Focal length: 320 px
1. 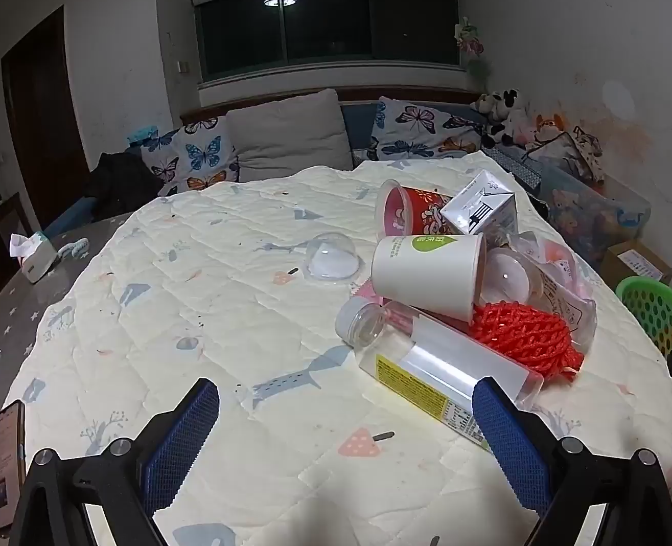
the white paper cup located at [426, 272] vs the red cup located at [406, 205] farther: The red cup
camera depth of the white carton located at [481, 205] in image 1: 260 millimetres
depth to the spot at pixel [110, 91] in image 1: 1402 millimetres
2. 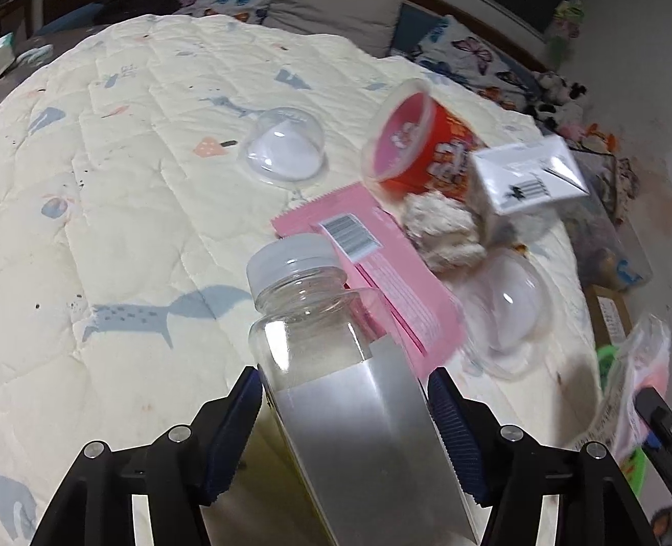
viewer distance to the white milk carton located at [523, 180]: 147 millimetres
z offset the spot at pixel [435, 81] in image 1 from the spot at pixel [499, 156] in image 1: 606 millimetres
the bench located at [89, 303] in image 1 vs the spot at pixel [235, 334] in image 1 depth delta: 61 millimetres
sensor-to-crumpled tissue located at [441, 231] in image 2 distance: 182 millimetres
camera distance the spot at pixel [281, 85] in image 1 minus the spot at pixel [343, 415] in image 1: 1832 millimetres
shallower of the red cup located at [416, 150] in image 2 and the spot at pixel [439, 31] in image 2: The red cup located at [416, 150] in image 2
